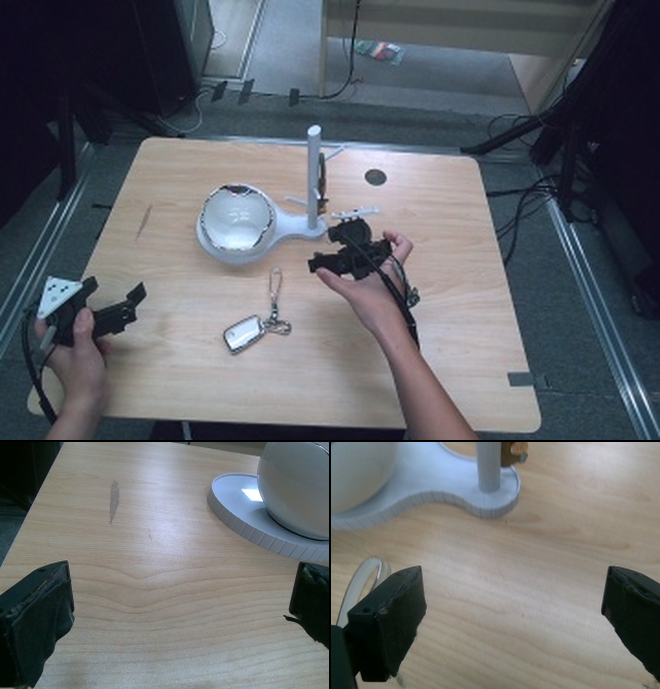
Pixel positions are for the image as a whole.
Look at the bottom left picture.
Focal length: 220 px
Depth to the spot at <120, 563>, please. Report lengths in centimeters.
16.8 centimetres
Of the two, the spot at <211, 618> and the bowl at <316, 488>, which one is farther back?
The bowl at <316, 488>
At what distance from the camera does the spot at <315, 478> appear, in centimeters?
17.7 centimetres
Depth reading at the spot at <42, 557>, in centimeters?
15.7 centimetres
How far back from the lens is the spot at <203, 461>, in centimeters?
38.2 centimetres
